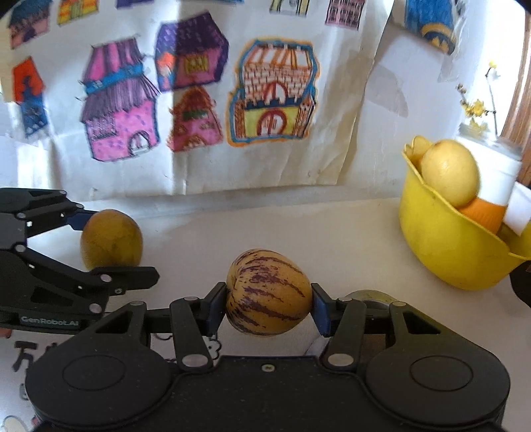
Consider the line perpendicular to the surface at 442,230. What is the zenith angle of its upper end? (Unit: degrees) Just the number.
69
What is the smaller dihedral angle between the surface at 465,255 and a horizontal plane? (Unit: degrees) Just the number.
70
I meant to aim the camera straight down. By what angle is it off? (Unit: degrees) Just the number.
50
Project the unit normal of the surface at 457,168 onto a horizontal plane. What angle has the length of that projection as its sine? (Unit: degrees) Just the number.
67
